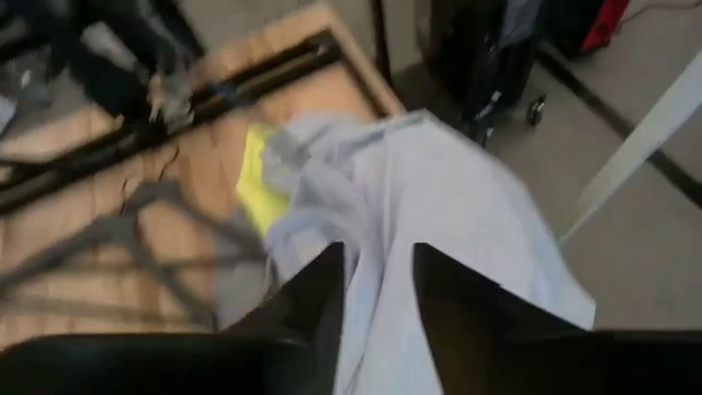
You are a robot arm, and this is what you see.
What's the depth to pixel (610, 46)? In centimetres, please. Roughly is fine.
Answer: 154 centimetres, roughly.
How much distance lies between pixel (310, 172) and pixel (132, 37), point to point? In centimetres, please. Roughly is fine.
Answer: Estimated: 58 centimetres.
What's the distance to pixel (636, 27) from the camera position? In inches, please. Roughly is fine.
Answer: The depth is 61 inches.
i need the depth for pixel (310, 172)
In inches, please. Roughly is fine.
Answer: That's 18 inches.
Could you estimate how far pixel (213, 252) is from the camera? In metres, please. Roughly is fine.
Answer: Estimated at 0.52 metres.
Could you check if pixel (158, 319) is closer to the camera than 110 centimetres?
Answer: Yes
